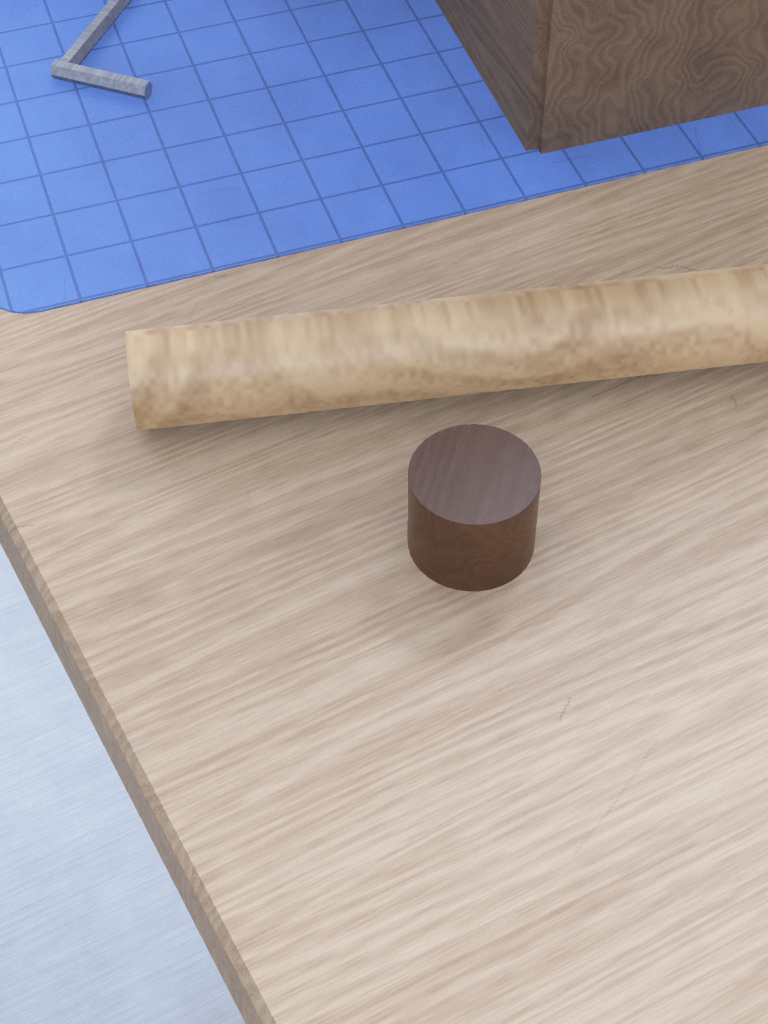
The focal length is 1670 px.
how far between pixel 467,342 and the cylinder at 473,506
I need it in centimetres. Digits only.
Answer: 5.4
how far between pixel 383,17 and pixel 675,289
I need it in centimetres. Digits only.
Answer: 17.2
how far between pixel 203,378 and pixel 53,660
I need it in centimetres. Digits only.
Answer: 110.7
how far between pixel 609,68 and pixel 517,129
I need it in centimetres. Digits only.
Answer: 3.4
What depth would a depth sensor at the camera report for pixel 53,660, in centimetres? Digits only.
Answer: 147.0
Give the depth of the cylinder at 473,506 relative to the camera. I need it in centimetres. Digits only.
Answer: 37.3
